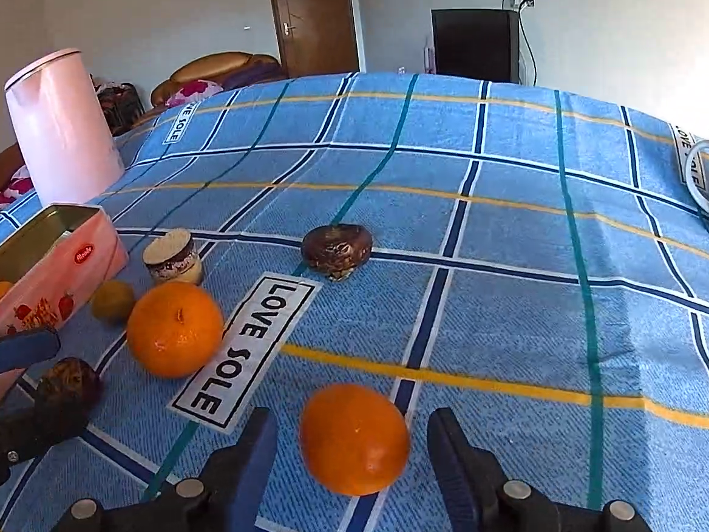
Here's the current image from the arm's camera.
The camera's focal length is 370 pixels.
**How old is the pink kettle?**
The photo can't show how old the pink kettle is.

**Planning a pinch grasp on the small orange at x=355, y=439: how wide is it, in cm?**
3.4

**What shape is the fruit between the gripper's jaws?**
Round, like a ball

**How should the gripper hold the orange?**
Grip it gently around its sides so that it isn't squashed and doesn't roll away.

